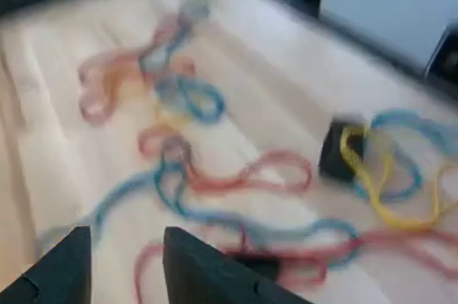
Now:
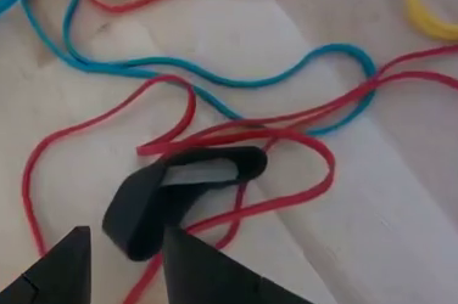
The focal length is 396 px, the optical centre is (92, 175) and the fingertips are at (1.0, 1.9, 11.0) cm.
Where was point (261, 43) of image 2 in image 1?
[288, 214]
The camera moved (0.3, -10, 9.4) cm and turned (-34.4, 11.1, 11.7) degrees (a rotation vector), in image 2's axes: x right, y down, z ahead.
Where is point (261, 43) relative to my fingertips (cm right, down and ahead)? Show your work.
In image 1: (288, 214)
Lens distortion: small
Without the rotation = (288, 214) rotated by (34.4, -11.1, -11.7) degrees = (199, -74)
Shift in y = -74 − 43 = -117 px
Pixels from centre = -74 − 175 = -249 px
Depth = (focal length × move down − pixels from centre × move ahead) ÷ shift = (396 × (-10) − (-249) × 9.4) ÷ (-117) = (-3960 − (-2340.6)) ÷ (-117) = -1619.4 ÷ (-117) = 13.8 cm
Right of the camera = (x − centre x) × depth ÷ focal length = (261 − 92) × 13.8 ÷ 396 = 5.9 cm
Down from the camera = (y − centre y) × depth ÷ focal length = (43 − 175) × 13.8 ÷ 396 = -4.6 cm
Offset = (right, down, depth) − fingertips = (5.9, -4.6, 13.8) − (1.0, 1.9, 11.0) = (4.9, -6.5, 2.8) cm
Is that point where the fingertips would close? no
